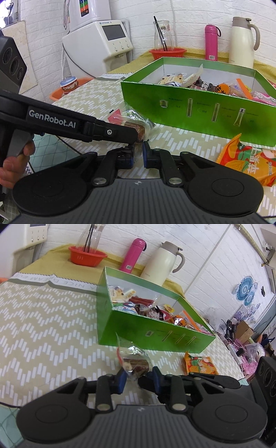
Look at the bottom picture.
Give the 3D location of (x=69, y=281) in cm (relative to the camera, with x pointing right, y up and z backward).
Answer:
(-19.8, 15.5, -28.6)

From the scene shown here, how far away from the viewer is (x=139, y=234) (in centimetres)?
50.5

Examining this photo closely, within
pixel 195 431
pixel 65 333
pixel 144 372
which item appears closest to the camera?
pixel 195 431

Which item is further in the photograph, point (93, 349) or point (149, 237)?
point (149, 237)

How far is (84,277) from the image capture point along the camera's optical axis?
343mm

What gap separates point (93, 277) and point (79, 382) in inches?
15.29

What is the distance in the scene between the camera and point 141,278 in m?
0.34

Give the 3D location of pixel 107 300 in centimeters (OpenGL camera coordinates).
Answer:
(-5.0, 5.6, -17.8)

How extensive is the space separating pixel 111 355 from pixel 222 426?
175 millimetres

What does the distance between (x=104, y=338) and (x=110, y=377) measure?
99 mm

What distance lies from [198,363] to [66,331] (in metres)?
0.27

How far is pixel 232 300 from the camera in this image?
102.9 cm

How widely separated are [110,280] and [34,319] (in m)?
0.23

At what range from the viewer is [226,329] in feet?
3.33

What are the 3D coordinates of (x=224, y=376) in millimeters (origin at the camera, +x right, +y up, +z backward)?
(133, -62, -172)

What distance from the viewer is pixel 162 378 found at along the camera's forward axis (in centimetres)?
10.7

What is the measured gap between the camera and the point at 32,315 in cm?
15.9

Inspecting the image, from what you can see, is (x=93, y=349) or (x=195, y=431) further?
(x=93, y=349)

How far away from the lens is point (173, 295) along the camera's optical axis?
16.39 inches

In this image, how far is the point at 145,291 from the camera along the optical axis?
14.77 inches

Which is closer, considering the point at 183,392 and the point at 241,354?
the point at 183,392

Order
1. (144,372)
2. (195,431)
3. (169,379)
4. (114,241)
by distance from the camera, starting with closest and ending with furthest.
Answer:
(195,431) < (169,379) < (144,372) < (114,241)

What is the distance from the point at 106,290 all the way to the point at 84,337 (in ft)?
0.28
